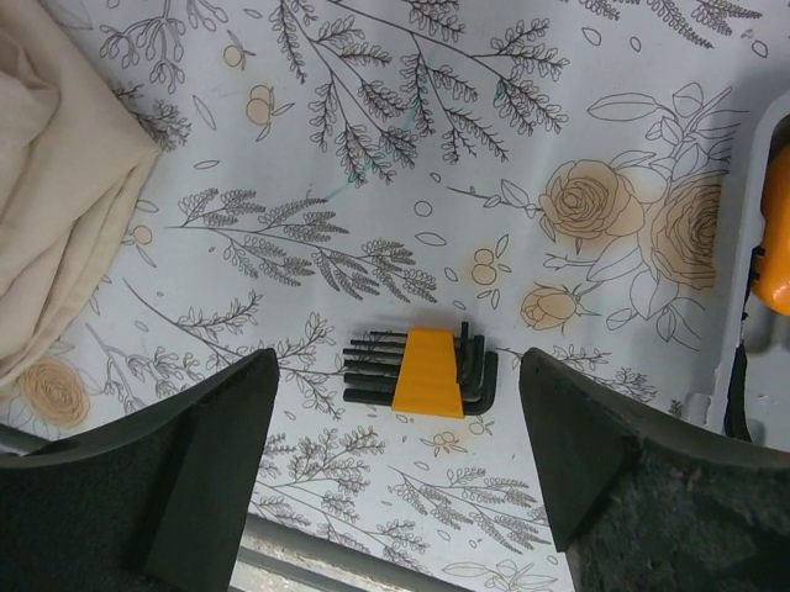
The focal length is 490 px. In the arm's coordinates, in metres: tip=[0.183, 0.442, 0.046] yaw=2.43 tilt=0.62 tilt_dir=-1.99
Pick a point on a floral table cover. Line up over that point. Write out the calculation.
Floral table cover: at (503, 165)
Where the gripper would land: (419, 322)
Offset right in the picture ≈ 0.029 m
Offset up in the picture ≈ 0.058 m
Picture right, in the arm's axes = (cos(yaw), sin(yaw)) = (cos(2.43), sin(2.43)) = (-0.757, 0.653)
Picture up, in the arm's axes = (-sin(yaw), cos(yaw)) = (-0.653, -0.757)
Move = offset right * picture right + offset up * picture up = 0.029 * (-0.757, 0.653) + 0.058 * (-0.653, -0.757) = (-0.060, -0.025) m
Goal = tip + move = (0.183, 0.442) + (-0.060, -0.025) = (0.123, 0.417) m
Length of the move = sqrt((-0.060)^2 + (-0.025)^2) = 0.065 m
Already lined up (within 0.02 m)? 0.065 >= 0.02, so no
